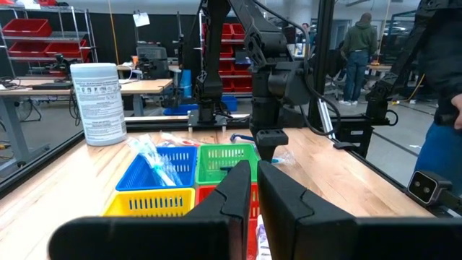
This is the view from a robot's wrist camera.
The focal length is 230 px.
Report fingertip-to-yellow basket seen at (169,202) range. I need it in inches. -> 10.2
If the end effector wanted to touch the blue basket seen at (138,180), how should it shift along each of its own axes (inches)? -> left by 6.7 / down by 6.2 / forward by 9.8
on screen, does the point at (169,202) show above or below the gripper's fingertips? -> Below
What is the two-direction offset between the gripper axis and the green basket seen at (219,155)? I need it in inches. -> left by 1.6 / down by 6.3
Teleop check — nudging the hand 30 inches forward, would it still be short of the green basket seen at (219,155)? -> No
